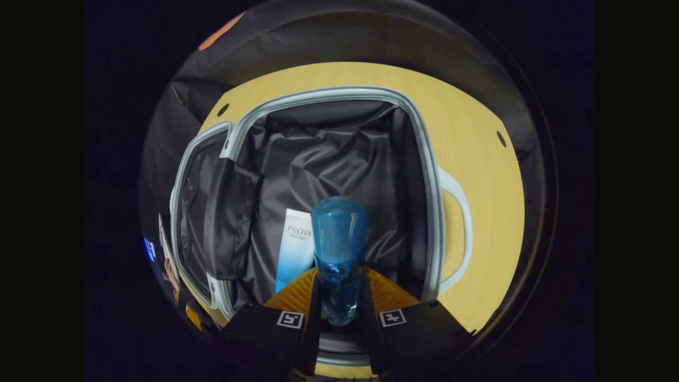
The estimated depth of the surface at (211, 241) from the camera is 137mm.
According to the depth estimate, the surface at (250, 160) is 198mm from the camera.
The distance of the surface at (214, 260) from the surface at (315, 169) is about 179mm.
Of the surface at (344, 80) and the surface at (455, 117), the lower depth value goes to the surface at (455, 117).
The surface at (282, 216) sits 194mm from the camera.
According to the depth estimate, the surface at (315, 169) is 203mm from the camera.
